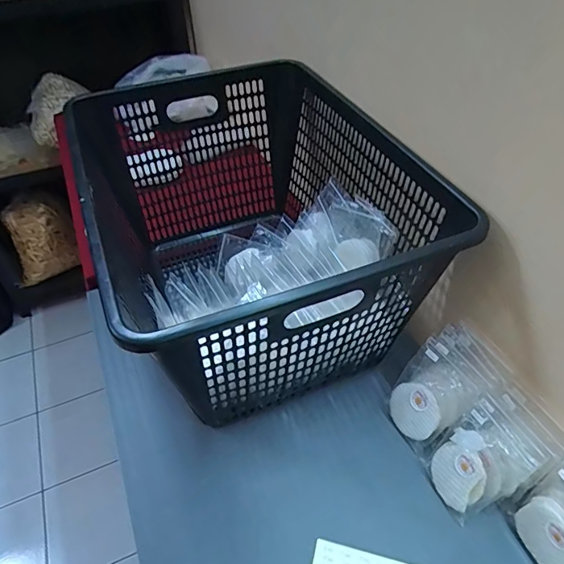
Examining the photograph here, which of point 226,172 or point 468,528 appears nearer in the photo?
point 468,528

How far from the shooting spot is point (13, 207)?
1922 millimetres

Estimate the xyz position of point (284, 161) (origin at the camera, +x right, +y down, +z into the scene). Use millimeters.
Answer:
(6, -251, 940)

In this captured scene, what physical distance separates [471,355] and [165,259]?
0.619 metres

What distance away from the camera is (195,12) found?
151.3 centimetres

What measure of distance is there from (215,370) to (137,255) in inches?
19.80

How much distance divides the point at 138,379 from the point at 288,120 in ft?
4.311

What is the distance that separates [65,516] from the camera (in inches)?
61.80

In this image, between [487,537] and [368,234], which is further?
[368,234]

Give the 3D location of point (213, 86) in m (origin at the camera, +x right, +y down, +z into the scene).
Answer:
(-0.125, -0.354, 0.818)

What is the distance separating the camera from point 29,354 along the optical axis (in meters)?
1.943

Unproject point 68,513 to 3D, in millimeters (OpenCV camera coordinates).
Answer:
(-741, 805, 1571)

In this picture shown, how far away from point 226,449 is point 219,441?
16 millimetres

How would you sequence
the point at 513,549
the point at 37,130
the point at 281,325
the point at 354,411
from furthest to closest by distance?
the point at 37,130, the point at 354,411, the point at 513,549, the point at 281,325

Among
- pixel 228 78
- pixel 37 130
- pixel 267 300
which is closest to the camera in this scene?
pixel 267 300

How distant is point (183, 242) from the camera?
96.7cm

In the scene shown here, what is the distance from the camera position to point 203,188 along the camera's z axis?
934 millimetres

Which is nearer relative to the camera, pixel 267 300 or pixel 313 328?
pixel 267 300

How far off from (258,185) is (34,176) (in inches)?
47.56

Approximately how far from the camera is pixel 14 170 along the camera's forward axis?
5.485ft

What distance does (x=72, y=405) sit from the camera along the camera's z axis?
5.818ft

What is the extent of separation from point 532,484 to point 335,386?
28.4cm

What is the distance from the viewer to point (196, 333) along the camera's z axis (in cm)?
40.4
